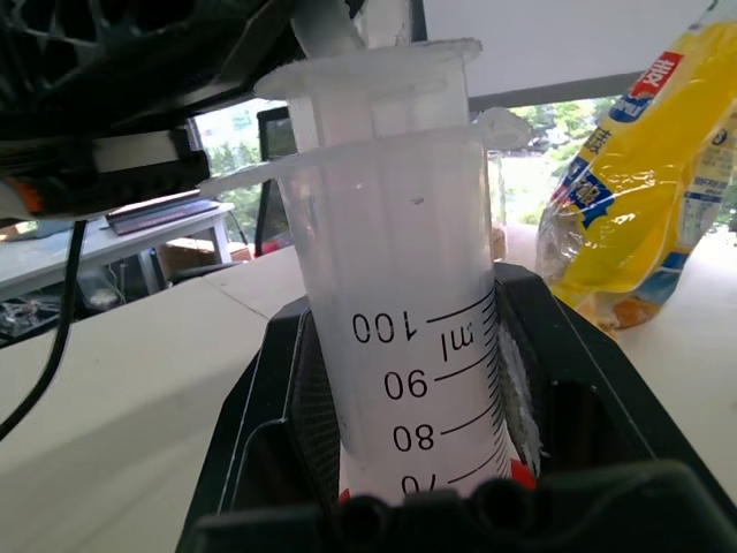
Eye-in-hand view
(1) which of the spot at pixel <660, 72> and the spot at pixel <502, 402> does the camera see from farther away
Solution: The spot at pixel <660, 72>
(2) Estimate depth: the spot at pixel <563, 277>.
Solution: About 0.296 metres
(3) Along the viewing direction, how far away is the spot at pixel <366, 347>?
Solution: About 0.074 metres
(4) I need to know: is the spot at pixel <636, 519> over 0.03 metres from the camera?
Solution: Yes
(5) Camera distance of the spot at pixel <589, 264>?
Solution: About 0.281 metres
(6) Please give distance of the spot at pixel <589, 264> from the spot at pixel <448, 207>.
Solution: About 0.249 metres
